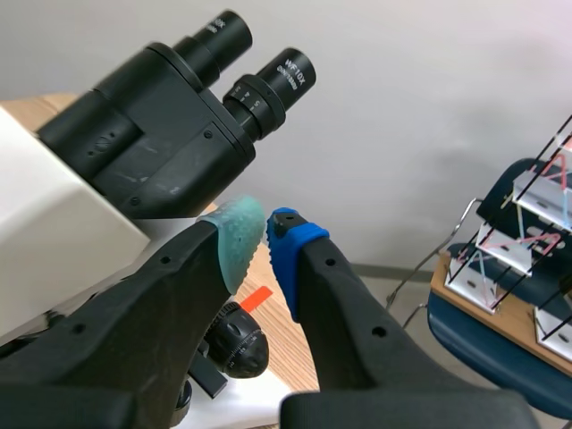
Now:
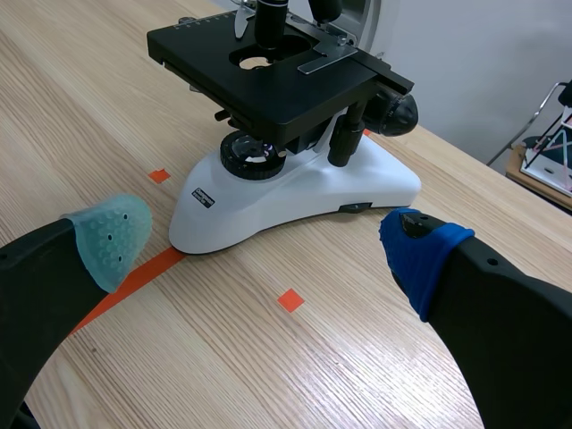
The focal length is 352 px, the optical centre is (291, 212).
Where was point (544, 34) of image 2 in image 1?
[460, 151]
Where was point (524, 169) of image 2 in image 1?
[447, 284]
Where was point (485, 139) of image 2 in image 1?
[417, 238]
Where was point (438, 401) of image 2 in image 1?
out of view
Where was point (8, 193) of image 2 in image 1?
out of view
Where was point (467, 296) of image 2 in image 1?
on the gripper
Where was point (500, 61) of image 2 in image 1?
[425, 171]
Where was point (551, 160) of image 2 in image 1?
[475, 271]
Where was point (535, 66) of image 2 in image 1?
[456, 177]
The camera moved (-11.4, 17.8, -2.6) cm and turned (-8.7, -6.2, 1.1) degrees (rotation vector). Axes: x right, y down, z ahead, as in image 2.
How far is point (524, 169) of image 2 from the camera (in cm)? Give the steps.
Same point in image 1: (447, 284)
Lens distortion: small
Corrected for the turn = (447, 284) rotated by (8.7, 6.2, -1.1) degrees = (492, 229)
Disparity in y = 229 − 169 = 60 px
Pixels from centre = 229 − 212 = 17 px
Depth = (focal length × move down − pixels from centre × move ahead) / disparity = (352 × 17.8 − 17 × (-2.6)) / 60 = (6265.6 − (-44.2)) / 60 = 6309.8 / 60 = 105.2 cm
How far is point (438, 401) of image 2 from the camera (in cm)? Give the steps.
Same point in image 1: out of view, so can't triangulate
Estimated depth ≈ 30.2 cm
